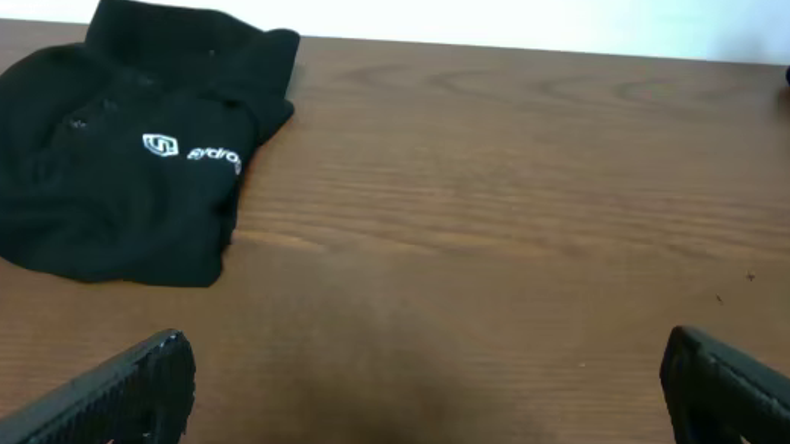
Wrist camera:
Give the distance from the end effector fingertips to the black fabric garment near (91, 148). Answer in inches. 12.5 inches
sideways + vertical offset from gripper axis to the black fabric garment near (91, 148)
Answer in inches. 8.5 inches to the left and 2.1 inches down
